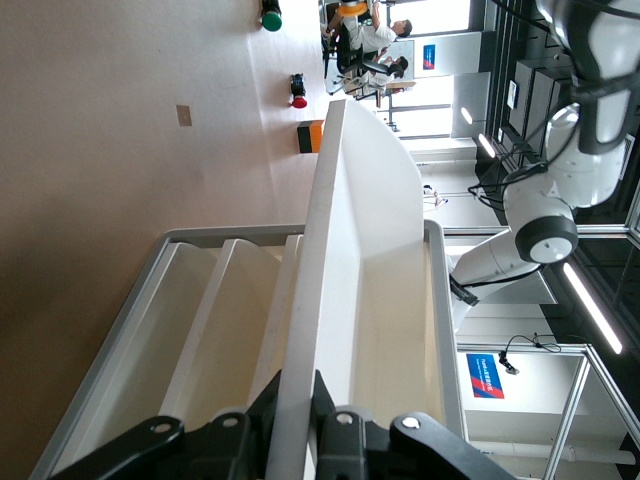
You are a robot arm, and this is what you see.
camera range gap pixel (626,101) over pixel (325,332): 239 mm.
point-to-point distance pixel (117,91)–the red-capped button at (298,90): 651 mm.
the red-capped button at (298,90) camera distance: 943 mm.
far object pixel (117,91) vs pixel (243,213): Pixel (243,213).
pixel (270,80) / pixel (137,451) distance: 797 mm.
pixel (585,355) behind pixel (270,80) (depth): 1024 mm.
